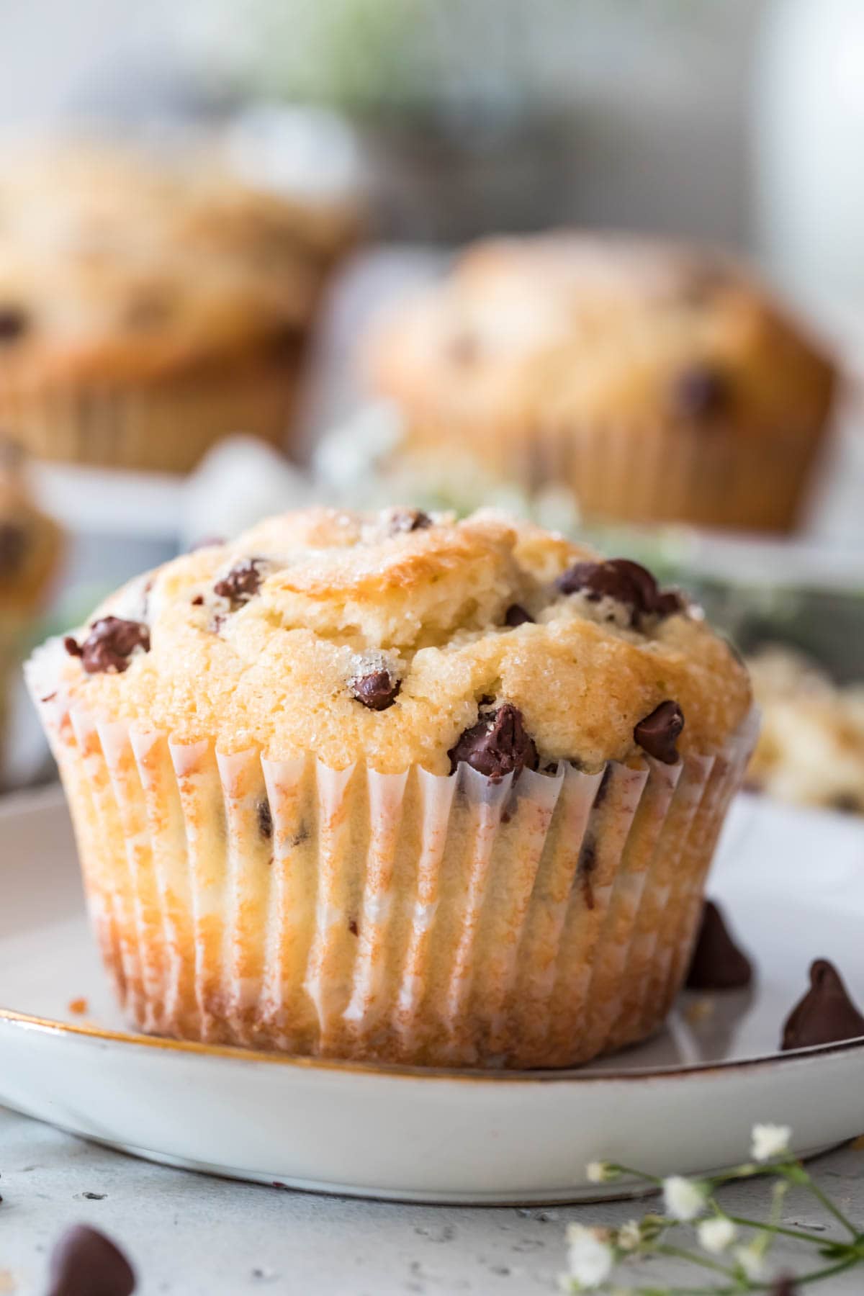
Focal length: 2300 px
Along the camera's viewing axis, the pleated cupcake liner seen at column 387, row 897 is 222 millimeters out.
Along the camera's viewing axis, the muffin top seen at column 408, row 648 is 224 millimeters out.
Along the camera's viewing axis, the point at column 600, row 616 is 233 millimeters out.
Along the camera's viewing axis, the chocolate chip seen at column 621, row 587 is 236 millimeters out.
Along the camera's viewing axis, the point at column 700, row 664 is 234 millimeters out.
Along the camera's viewing axis, the chocolate chip muffin seen at column 397, row 788 is 216 millimeters out.
